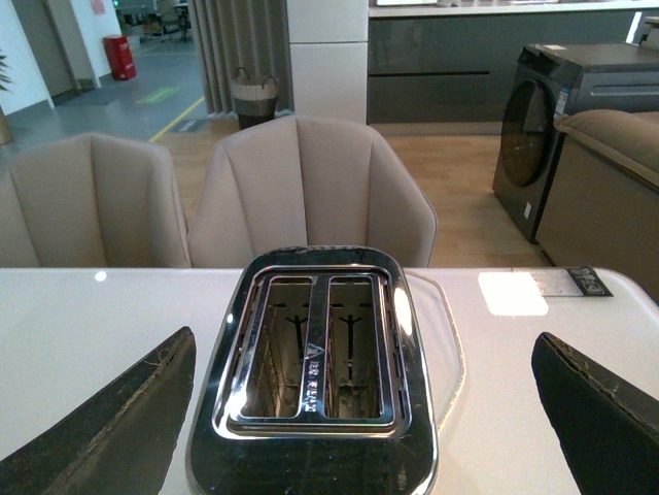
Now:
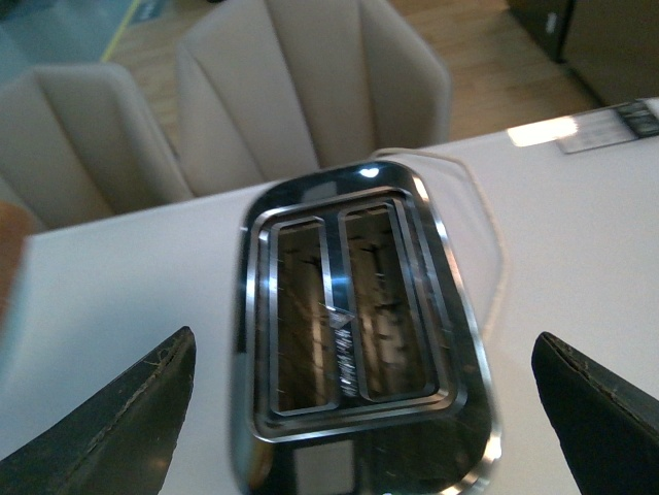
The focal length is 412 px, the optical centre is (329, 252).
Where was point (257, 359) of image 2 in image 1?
[233, 375]
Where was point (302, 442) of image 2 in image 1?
[258, 441]
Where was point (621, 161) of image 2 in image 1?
[571, 311]
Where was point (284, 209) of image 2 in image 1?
[282, 266]
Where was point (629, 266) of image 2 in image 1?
hidden
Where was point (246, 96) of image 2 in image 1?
[262, 196]
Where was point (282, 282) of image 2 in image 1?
[266, 322]
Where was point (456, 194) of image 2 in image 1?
[428, 310]
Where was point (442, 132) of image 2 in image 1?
[423, 264]
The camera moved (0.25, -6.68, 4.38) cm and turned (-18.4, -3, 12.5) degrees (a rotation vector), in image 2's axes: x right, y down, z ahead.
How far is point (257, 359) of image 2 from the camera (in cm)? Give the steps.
Match in image 1: (233, 375)
Lens distortion: small
Without the rotation = (233, 375) rotated by (18.4, 3, -12.5) degrees = (273, 254)
Shift in y = 254 - 359 = -105 px
Pixels from centre = 254 - 252 = 2 px
Depth = (focal length * move down - pixels from centre * move ahead) / shift = (412 * (-6.68) - 2 * 4.38) / (-105) = (-2752.16 - 8.76) / (-105) = -2760.92 / (-105) = 26.3 cm
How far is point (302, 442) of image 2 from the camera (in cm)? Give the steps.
Match in image 1: (258, 441)
Lens distortion: small
Without the rotation = (258, 441) rotated by (18.4, 3, -12.5) degrees = (310, 305)
Shift in y = 305 - 442 = -137 px
Pixels from centre = 305 - 252 = 53 px
Depth = (focal length * move down - pixels from centre * move ahead) / shift = (412 * (-6.68) - 53 * 4.38) / (-137) = (-2752.16 - 232.14) / (-137) = -2984.3 / (-137) = 21.8 cm
